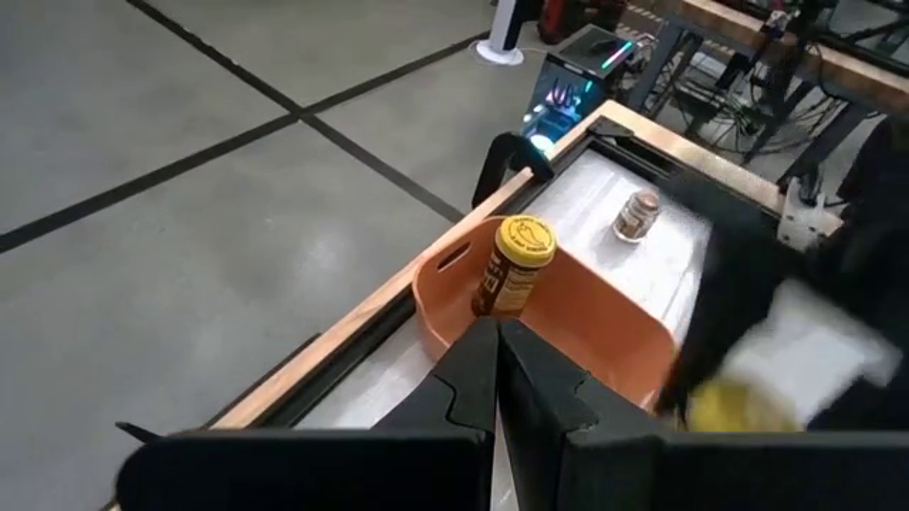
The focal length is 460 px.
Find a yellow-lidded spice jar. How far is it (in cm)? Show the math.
Pixel: (526, 234)
Endpoints: (489, 260), (536, 276)
Size in pixels = √((536 − 489)² + (276 − 260)²) = 50 px
Actual size ≈ 4.3 cm
Depth = focal length × actual size / size in pixels = 460 × 4.3 / 50 = 39.6 cm
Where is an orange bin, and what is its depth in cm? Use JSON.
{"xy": [578, 312], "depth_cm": 42.2}
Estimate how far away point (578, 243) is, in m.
0.556
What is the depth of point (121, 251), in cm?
139.9
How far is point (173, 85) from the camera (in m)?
1.994
